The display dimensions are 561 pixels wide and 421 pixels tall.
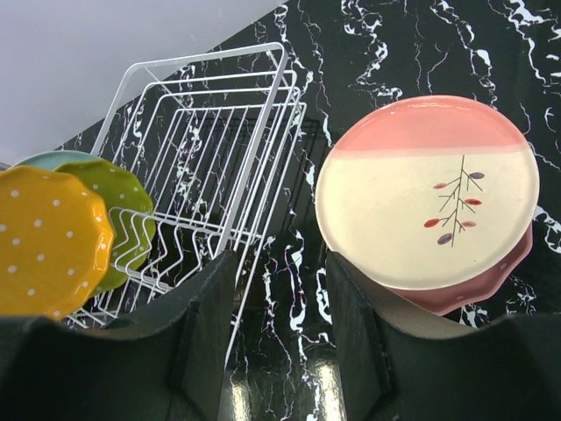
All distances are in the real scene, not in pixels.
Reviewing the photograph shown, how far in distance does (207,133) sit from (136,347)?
56.1cm

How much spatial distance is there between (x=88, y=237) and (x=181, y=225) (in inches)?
5.06

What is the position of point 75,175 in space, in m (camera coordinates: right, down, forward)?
(-0.275, -0.051, 0.450)

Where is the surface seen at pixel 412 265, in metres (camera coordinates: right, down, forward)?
(0.121, 0.048, 0.322)

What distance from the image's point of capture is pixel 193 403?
0.082m

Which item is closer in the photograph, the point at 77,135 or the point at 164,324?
the point at 164,324

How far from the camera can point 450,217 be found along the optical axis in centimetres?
32.0

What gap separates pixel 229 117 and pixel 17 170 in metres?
0.298

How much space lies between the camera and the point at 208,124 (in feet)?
1.926

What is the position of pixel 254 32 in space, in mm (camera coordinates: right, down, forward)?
(-52, -321, 603)

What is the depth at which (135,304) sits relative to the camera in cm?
53.7

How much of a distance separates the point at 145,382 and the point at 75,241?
0.458 meters

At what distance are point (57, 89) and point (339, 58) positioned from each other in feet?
1.871

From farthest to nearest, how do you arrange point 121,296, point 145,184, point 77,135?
point 77,135, point 145,184, point 121,296

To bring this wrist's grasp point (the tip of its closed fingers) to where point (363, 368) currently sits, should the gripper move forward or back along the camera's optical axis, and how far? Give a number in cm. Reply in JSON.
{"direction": "back", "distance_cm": 6.4}

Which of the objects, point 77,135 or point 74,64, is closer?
point 74,64

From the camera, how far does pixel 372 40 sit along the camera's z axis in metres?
0.472

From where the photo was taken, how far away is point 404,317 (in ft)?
0.250

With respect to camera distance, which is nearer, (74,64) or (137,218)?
(137,218)

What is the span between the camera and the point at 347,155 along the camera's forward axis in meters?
0.392

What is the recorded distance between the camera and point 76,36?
0.588 metres

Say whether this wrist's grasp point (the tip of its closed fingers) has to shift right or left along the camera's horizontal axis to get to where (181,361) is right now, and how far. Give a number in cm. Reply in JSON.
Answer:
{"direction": "left", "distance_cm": 2.0}

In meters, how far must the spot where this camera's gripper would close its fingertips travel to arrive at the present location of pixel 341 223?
0.230

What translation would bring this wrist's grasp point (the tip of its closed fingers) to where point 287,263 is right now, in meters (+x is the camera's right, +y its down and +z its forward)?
(0.006, 0.042, 0.282)

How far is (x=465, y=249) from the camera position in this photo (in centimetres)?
30.4

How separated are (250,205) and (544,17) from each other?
1.307 feet

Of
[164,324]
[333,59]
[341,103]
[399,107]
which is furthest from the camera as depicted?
[333,59]
